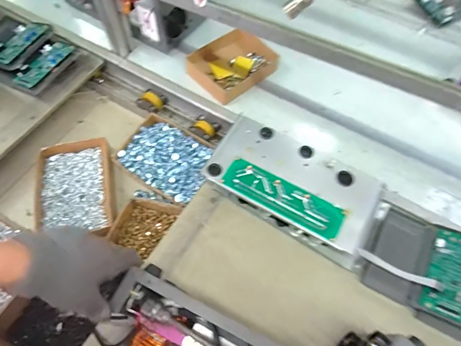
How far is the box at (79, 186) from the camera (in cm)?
68.5
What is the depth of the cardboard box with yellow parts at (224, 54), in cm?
76.6
